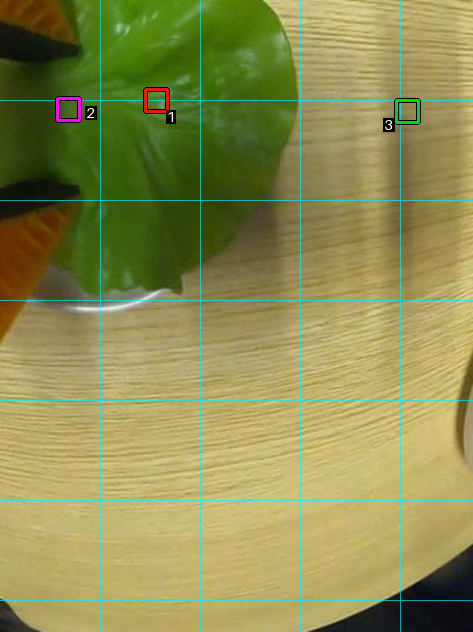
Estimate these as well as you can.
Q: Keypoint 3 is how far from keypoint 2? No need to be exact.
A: Roughly 0.15 m.
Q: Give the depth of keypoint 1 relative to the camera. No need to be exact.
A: It's about 0.13 m away.
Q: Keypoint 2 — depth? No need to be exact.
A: Around 0.12 m.
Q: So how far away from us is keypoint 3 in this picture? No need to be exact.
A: Somewhere near 0.17 m.
